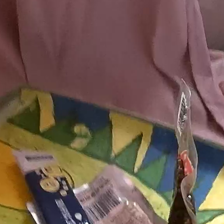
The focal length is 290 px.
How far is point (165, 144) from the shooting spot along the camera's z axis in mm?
328

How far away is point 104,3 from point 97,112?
19.9 cm

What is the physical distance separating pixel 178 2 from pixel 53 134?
258mm

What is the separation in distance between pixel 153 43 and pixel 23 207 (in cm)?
31.7

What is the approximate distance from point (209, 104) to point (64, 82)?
233 mm

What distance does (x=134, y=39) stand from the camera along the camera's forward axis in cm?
45.8

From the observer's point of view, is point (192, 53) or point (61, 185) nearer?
point (61, 185)

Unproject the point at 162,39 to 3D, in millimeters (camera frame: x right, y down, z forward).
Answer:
(75, -115, 442)

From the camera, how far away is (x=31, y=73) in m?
0.456

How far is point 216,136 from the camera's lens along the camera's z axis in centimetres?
39.6

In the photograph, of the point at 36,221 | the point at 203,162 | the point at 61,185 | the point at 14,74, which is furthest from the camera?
the point at 14,74

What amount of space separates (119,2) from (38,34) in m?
0.132

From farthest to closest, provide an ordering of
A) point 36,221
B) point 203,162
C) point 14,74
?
point 14,74
point 203,162
point 36,221

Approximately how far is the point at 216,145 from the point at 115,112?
0.411 feet

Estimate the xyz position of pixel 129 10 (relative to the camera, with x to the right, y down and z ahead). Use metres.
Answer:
(0.020, -0.162, 0.442)

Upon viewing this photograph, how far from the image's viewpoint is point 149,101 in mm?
442

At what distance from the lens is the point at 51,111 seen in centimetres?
34.4

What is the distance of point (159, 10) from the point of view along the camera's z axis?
0.413 meters

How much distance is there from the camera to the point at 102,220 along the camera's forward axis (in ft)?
0.735

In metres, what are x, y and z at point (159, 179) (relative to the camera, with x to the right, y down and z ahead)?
(0.049, 0.071, 0.294)

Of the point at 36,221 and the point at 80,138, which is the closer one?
the point at 36,221

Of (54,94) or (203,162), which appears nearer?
(203,162)

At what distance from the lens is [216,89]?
442mm
